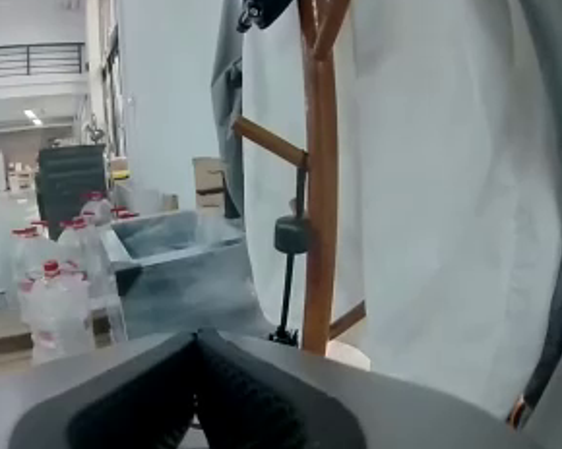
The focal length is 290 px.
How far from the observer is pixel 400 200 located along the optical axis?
0.245 metres

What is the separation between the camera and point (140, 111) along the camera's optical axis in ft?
6.831

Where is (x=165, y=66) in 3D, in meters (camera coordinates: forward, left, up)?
(1.497, 0.658, 0.953)

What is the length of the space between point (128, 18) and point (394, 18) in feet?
9.305

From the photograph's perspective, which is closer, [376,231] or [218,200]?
[376,231]

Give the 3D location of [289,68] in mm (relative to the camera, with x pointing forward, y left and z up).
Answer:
(367, -20, 208)

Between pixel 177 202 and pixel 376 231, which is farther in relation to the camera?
pixel 177 202

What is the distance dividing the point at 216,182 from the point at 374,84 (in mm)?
772

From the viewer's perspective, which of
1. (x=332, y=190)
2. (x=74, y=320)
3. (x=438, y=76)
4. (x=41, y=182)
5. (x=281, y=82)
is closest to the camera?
(x=438, y=76)

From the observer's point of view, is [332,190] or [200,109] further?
[200,109]

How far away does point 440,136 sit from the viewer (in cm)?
20.4

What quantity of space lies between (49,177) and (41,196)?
0.146m

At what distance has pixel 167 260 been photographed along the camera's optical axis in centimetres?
62.1

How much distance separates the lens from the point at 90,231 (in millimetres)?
1305

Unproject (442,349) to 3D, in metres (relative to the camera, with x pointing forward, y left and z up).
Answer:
(0.222, -0.129, -0.097)

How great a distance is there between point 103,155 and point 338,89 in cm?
201.0

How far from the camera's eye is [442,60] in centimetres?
18.8

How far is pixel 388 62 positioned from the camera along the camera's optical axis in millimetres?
232

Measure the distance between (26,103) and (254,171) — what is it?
6232 millimetres

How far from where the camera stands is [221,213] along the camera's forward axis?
3.378 ft

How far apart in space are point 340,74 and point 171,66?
59.94 inches

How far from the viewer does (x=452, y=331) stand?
215 millimetres

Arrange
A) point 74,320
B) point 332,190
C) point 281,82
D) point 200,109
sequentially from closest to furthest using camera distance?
point 332,190 < point 281,82 < point 74,320 < point 200,109
